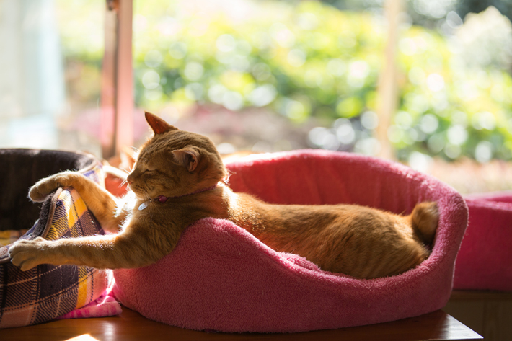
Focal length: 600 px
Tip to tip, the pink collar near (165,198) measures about 10.1 cm.
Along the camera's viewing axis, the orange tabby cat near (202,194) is 75.6 cm out.
